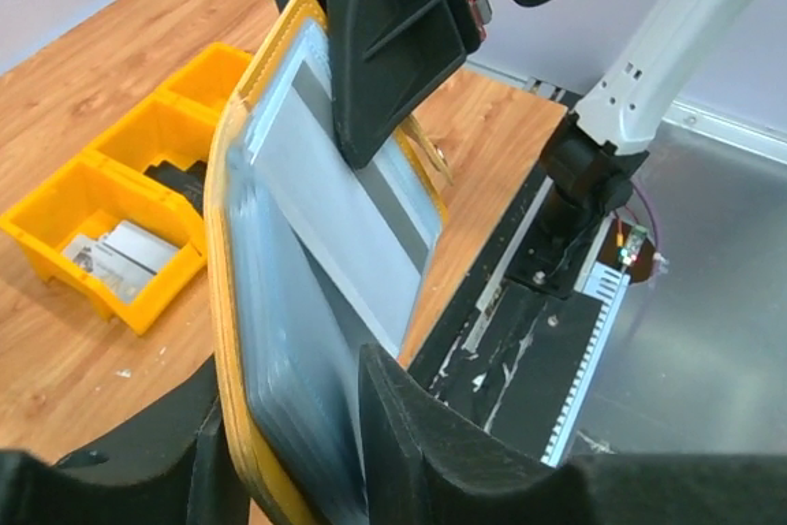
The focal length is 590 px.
What's the distance between the gripper's fingertips and the yellow cover at (302, 524)?
roughly 0.051 meters

